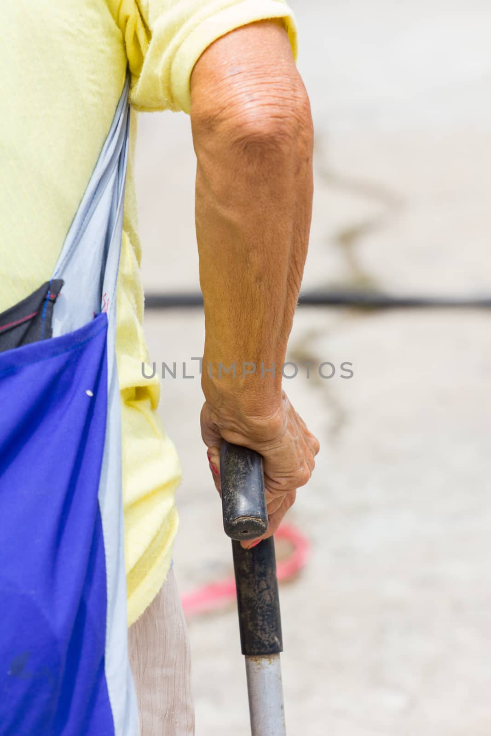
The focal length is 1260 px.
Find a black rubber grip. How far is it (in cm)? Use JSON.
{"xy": [258, 598], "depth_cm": 98.1}
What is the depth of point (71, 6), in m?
0.793
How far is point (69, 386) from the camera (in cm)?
79.9
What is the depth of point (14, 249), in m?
0.776
